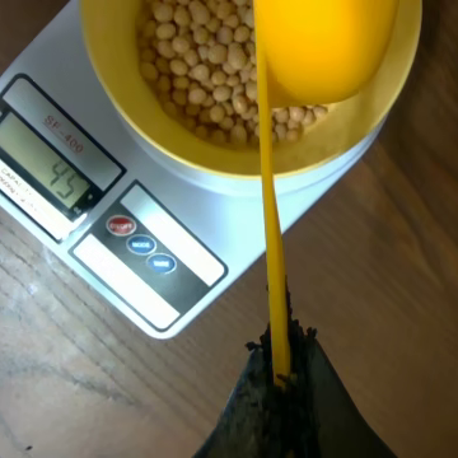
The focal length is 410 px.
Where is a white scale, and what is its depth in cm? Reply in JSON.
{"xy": [148, 223], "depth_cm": 21.3}
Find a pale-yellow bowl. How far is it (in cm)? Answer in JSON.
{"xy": [358, 113], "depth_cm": 16.3}
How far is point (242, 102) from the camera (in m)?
0.177
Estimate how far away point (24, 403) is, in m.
0.244
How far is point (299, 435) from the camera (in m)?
0.061
